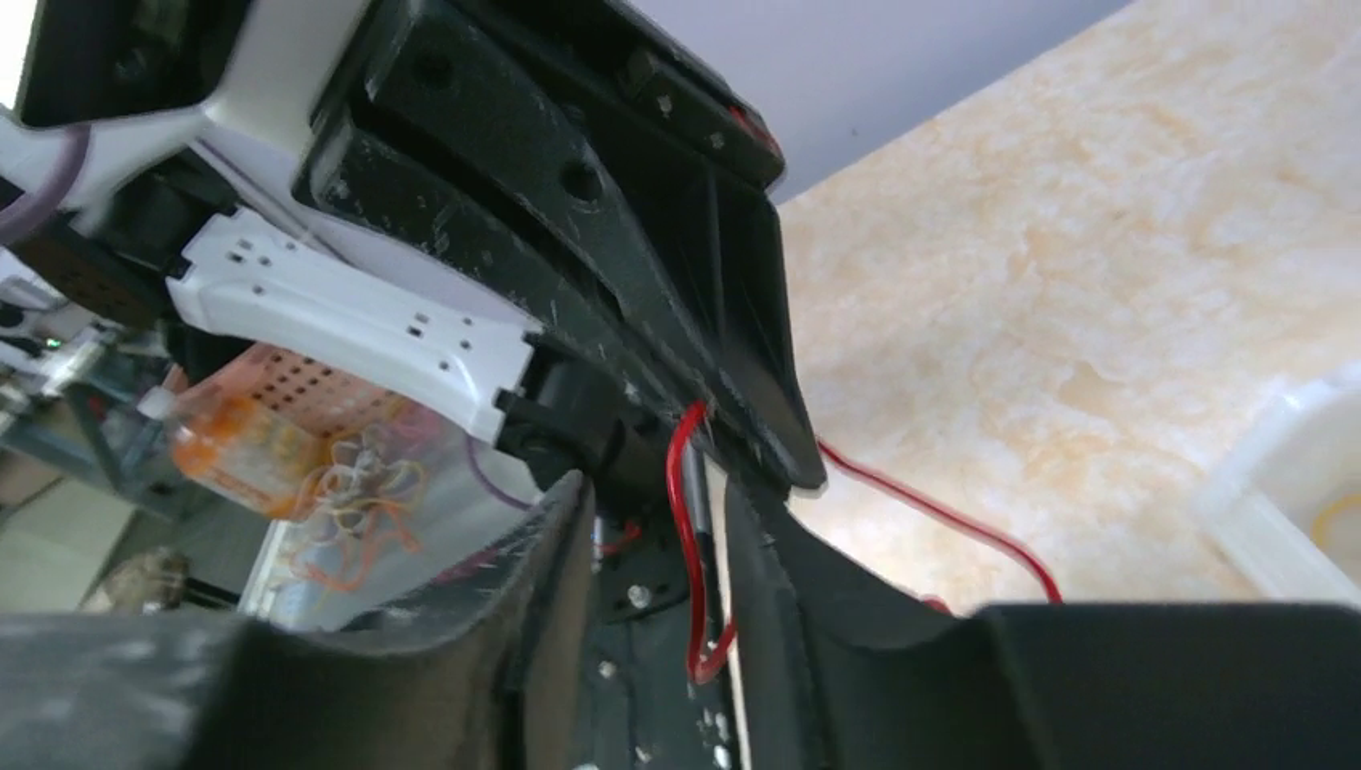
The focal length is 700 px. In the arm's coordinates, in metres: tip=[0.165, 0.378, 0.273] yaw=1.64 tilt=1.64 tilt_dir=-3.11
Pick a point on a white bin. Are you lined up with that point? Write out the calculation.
White bin: pixel (1278, 501)
Spot straight below the gripper: below the picture
Offset right in the picture ~ 0.158 m
Offset up in the picture ~ 0.075 m
Picture right, in the arm's axes = (cos(yaw), sin(yaw)) = (cos(1.64), sin(1.64)) = (-0.069, 0.998)
Picture up, in the arm's axes = (-sin(yaw), cos(yaw)) = (-0.998, -0.069)
Move = offset right * picture right + offset up * picture up = 0.158 * (-0.069, 0.998) + 0.075 * (-0.998, -0.069) = (-0.086, 0.153) m
Target = tip + move = (0.165, 0.378) + (-0.086, 0.153) = (0.079, 0.531) m
Length of the move = sqrt((-0.086)**2 + 0.153**2) = 0.176 m
Lined up (within 0.02 m)? 0.176 >= 0.02, so no
